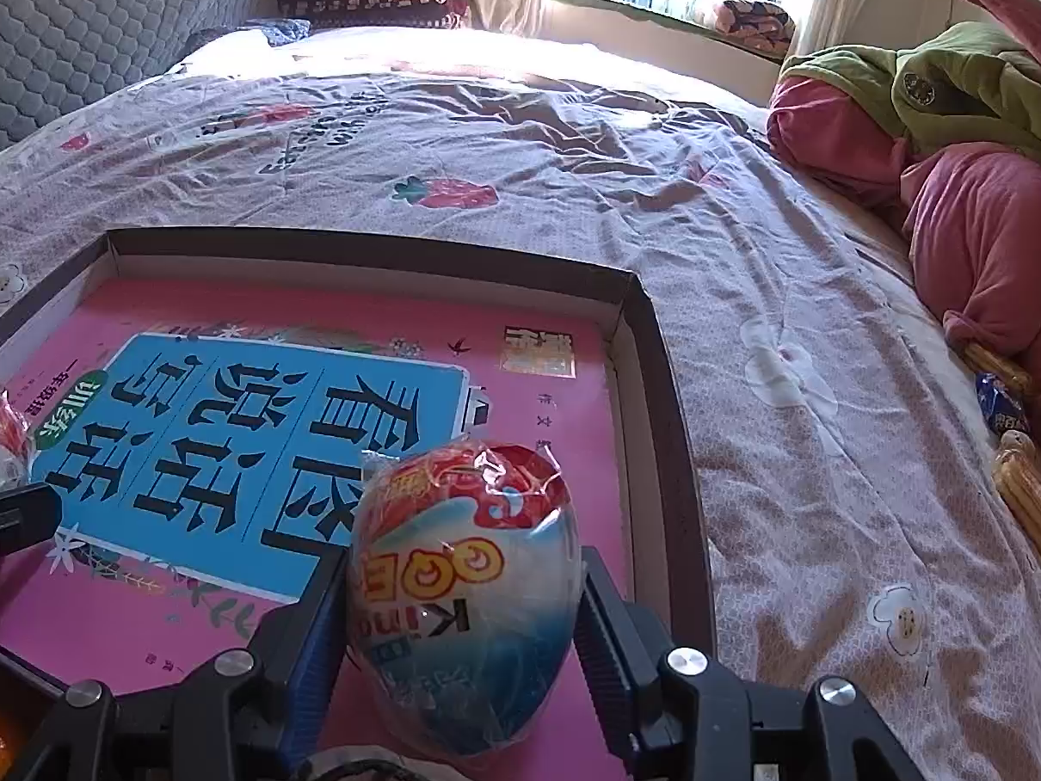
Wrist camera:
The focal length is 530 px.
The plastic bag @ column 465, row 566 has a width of 0.043 m.
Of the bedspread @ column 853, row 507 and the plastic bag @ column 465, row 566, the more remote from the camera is the bedspread.
